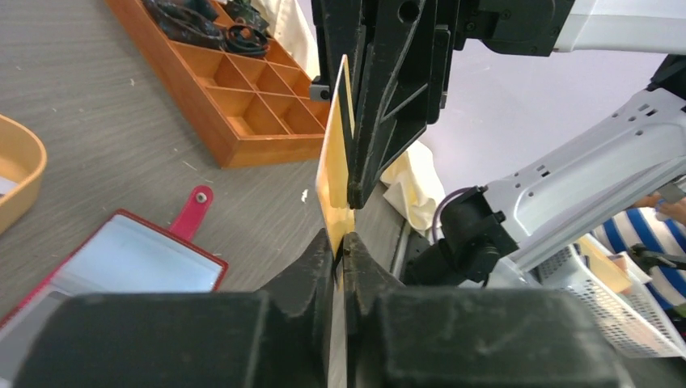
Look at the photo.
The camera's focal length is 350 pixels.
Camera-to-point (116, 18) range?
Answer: The camera is 0.478 m from point (116, 18).
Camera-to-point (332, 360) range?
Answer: The camera is 0.094 m from point (332, 360).
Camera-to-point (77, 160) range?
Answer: The camera is 0.301 m from point (77, 160).
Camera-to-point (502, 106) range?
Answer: The camera is 0.648 m from point (502, 106).
